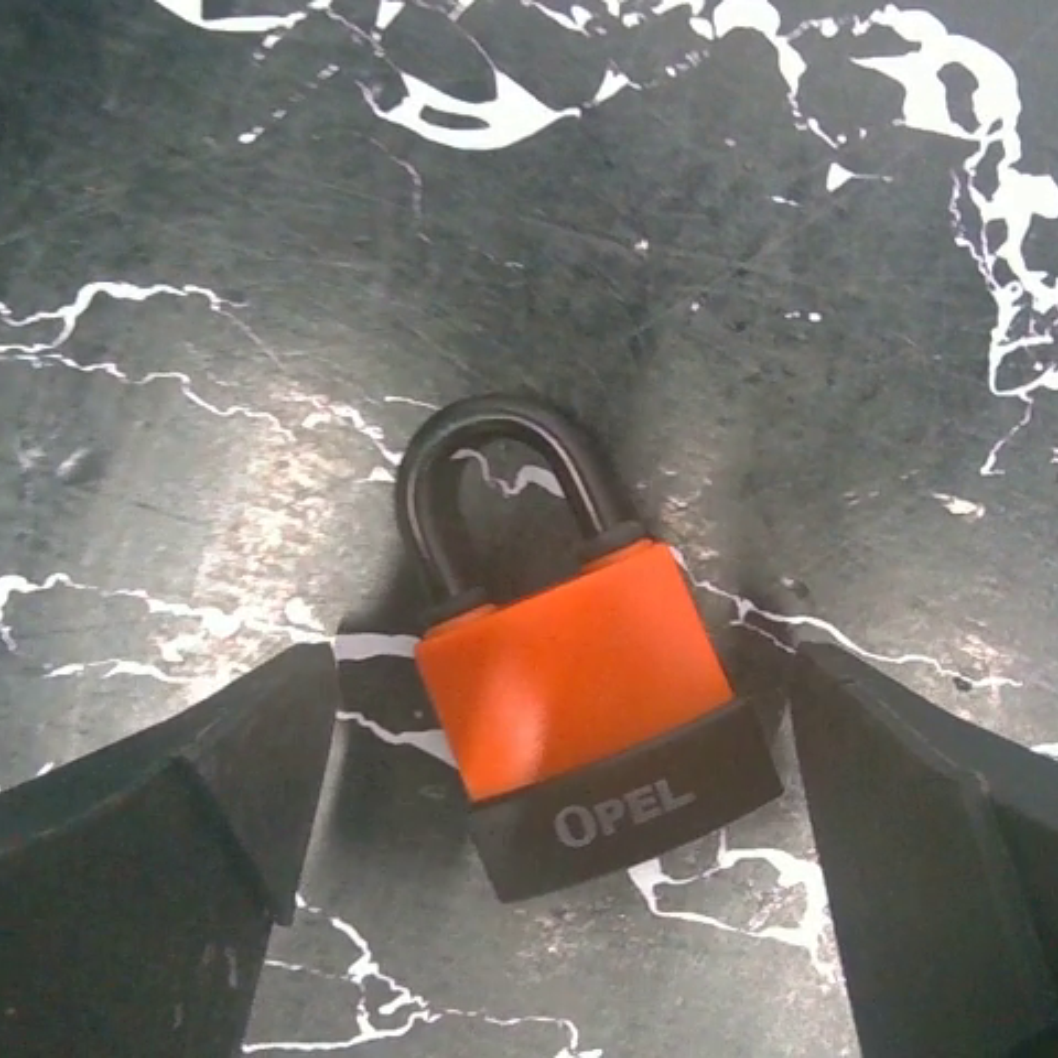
Q1. Considering only the vertical axis of the image, is the orange padlock down or up from the black shackle?
A1. down

Q2. Quick check: is the orange padlock too wide for fingers that open to 3 centimeters?
A2. yes

